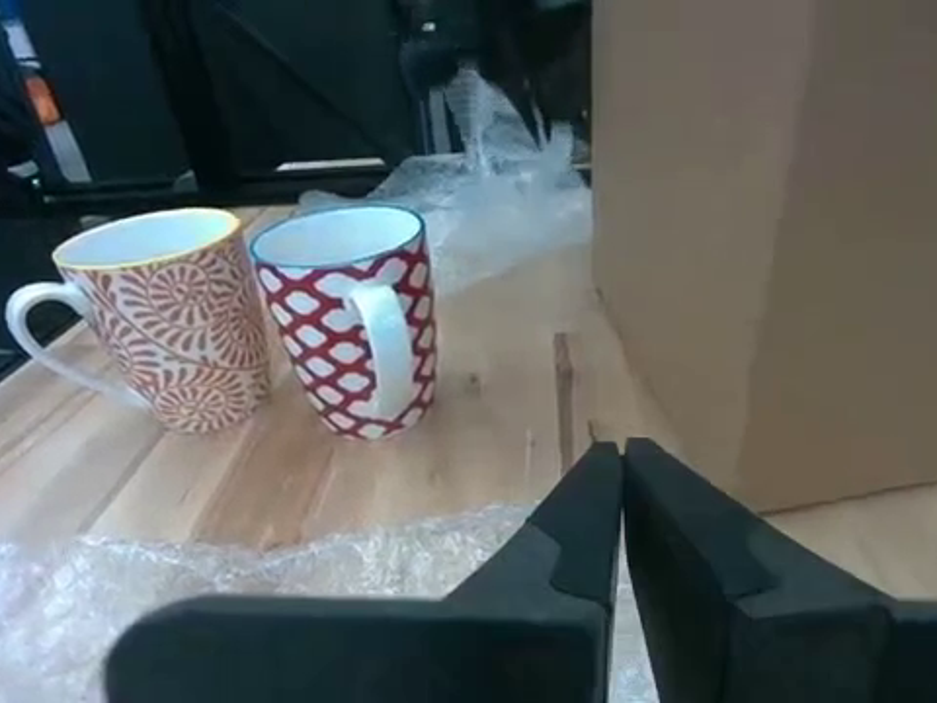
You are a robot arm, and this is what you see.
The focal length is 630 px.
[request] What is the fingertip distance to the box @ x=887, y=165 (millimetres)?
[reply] approximately 137 millimetres
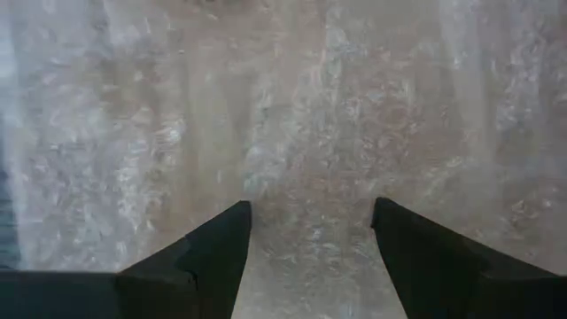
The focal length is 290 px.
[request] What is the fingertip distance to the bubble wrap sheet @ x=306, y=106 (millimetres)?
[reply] approximately 40 millimetres
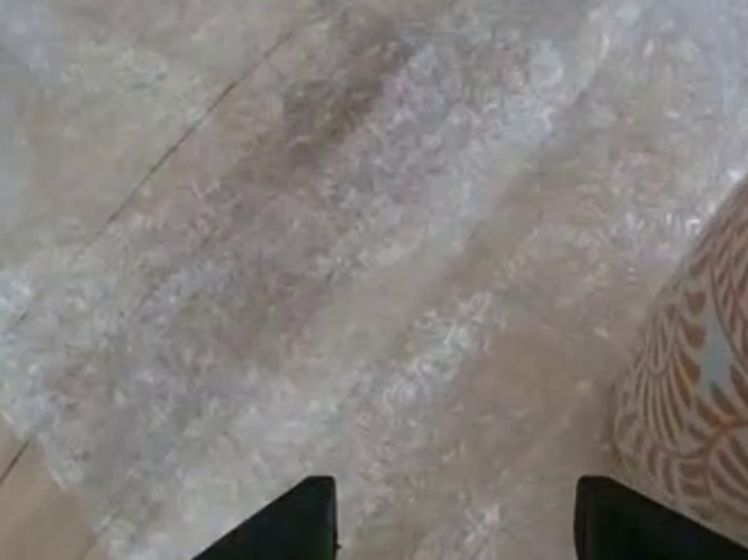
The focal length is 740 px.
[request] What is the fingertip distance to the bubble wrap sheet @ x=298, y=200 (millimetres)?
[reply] approximately 114 millimetres
